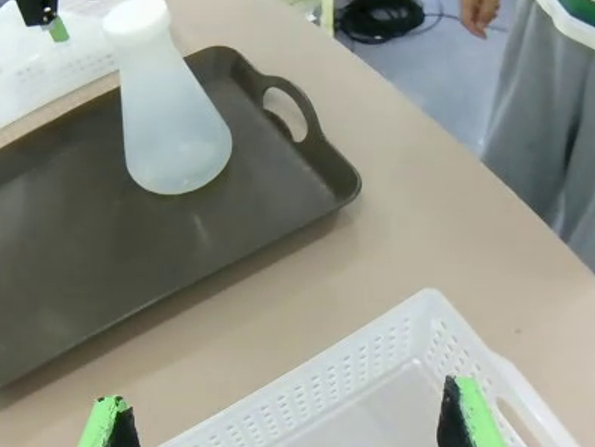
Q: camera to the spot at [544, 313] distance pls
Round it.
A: approx. 0.40 m
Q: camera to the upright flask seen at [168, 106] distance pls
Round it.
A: approx. 0.44 m
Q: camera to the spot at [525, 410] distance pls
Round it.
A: approx. 0.29 m
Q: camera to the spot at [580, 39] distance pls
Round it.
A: approx. 0.58 m
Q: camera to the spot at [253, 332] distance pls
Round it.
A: approx. 0.41 m
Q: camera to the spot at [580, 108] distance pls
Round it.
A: approx. 0.69 m
